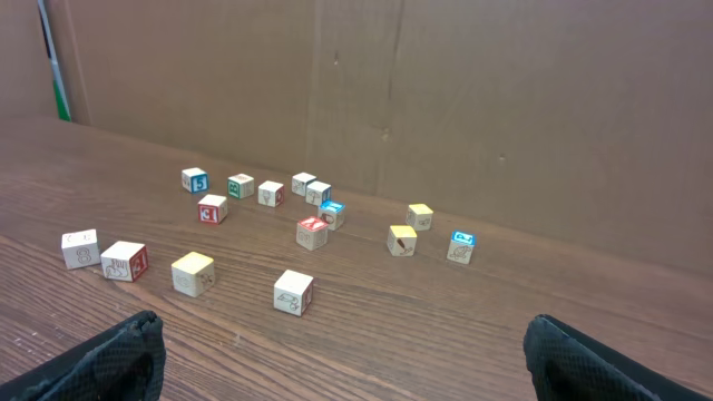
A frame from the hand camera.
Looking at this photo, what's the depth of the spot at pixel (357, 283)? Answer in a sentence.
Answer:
In camera coordinates, the spot at pixel (357, 283) has a depth of 418 mm.
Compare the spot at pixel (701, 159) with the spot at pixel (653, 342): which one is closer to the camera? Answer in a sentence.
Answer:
Between the spot at pixel (701, 159) and the spot at pixel (653, 342), the one more in the foreground is the spot at pixel (653, 342).
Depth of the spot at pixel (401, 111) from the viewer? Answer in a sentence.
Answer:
Measured from the camera, the spot at pixel (401, 111) is 592 mm away.
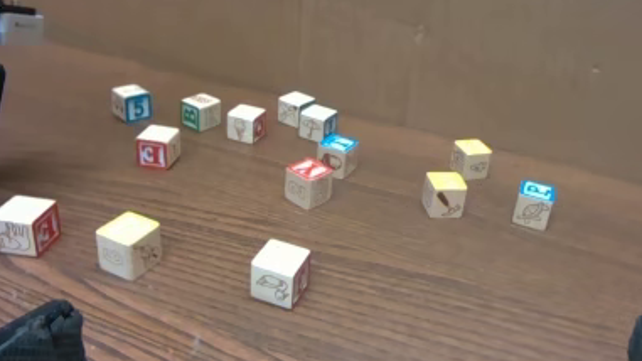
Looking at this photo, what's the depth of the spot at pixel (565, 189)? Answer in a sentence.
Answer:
In camera coordinates, the spot at pixel (565, 189) has a depth of 541 mm.
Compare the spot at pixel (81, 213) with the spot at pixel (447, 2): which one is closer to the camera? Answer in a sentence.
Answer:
Between the spot at pixel (81, 213) and the spot at pixel (447, 2), the one more in the foreground is the spot at pixel (81, 213).
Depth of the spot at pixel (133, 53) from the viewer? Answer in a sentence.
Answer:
Measured from the camera, the spot at pixel (133, 53) is 805 mm away.
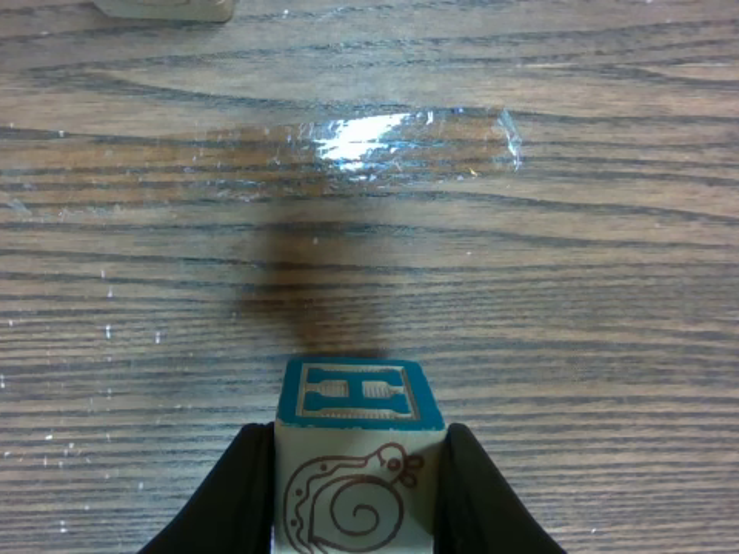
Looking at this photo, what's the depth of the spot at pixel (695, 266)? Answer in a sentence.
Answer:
In camera coordinates, the spot at pixel (695, 266) has a depth of 144 mm.
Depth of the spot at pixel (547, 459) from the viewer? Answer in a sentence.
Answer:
Measured from the camera, the spot at pixel (547, 459) is 148 mm away.
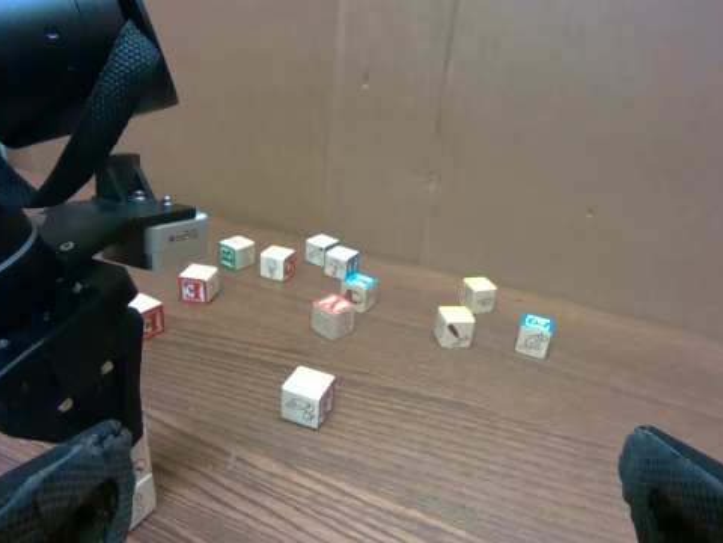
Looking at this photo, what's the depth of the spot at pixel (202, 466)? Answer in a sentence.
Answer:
In camera coordinates, the spot at pixel (202, 466) has a depth of 325 mm.
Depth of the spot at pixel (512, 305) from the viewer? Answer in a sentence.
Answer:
Measured from the camera, the spot at pixel (512, 305) is 572 mm away.
